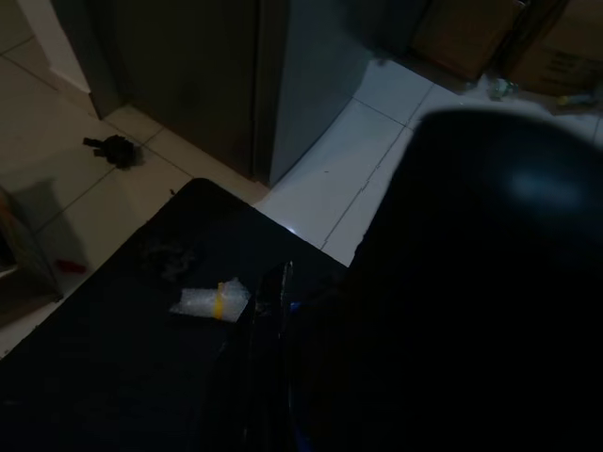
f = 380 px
Query: Please tell me the depth of pixel (30, 182) as seen from the camera.
Result: about 83.8 centimetres
Query: Please tell me the depth of pixel (359, 204) as seen from the camera.
Result: about 92.1 centimetres
Query: Please tell me the depth of pixel (539, 113) as seen from the camera.
Result: about 117.9 centimetres
Query: Please tell me the depth of pixel (386, 120) as seen from the camera.
Result: about 107.2 centimetres
Query: Please tell me the depth of pixel (288, 250) as seen from the camera.
Result: about 83.1 centimetres
Query: Please tell me the depth of pixel (112, 93) as seen from the camera.
Result: about 92.5 centimetres
